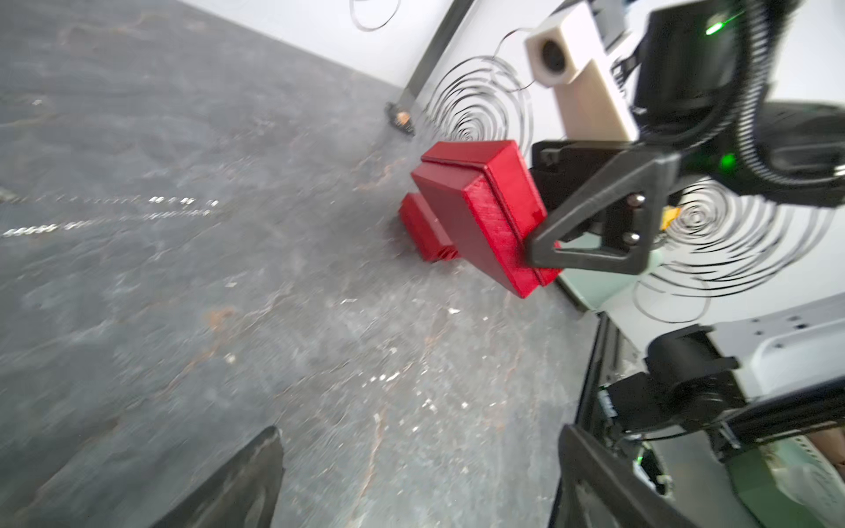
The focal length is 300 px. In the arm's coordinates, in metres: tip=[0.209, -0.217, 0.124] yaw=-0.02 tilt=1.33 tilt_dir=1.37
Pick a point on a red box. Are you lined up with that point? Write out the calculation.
Red box: pixel (435, 246)
Spot straight below the gripper: (291, 500)
Offset right in the picture: about 0.092 m
Offset up in the picture: about 0.239 m
Picture right, in the arm's axes = (cos(yaw), sin(yaw)) = (cos(-0.02), sin(-0.02)) = (1.000, -0.020)
Picture up, in the arm's axes = (-sin(yaw), cos(yaw)) = (0.020, 1.000)
Move = offset right * picture right + offset up * picture up = 0.092 * (1.000, -0.020) + 0.239 * (0.020, 1.000) = (0.097, 0.237) m
Target = tip + move = (0.209, -0.217) + (0.097, 0.237) = (0.306, 0.020) m
Distance to move = sqrt(0.097^2 + 0.237^2) = 0.256 m
Lined up (within 0.02 m)? 0.256 >= 0.02, so no
